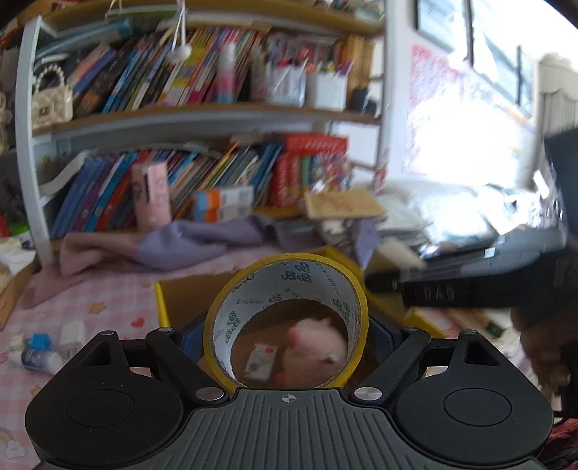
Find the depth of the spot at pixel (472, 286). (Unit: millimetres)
106 mm
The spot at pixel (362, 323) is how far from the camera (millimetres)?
115 mm
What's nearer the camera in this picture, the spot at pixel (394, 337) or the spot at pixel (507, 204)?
the spot at pixel (394, 337)
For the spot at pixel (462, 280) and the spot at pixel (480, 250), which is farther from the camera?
the spot at pixel (480, 250)
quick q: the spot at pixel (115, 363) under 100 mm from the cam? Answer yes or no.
yes
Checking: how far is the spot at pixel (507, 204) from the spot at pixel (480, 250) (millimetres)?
2017 mm
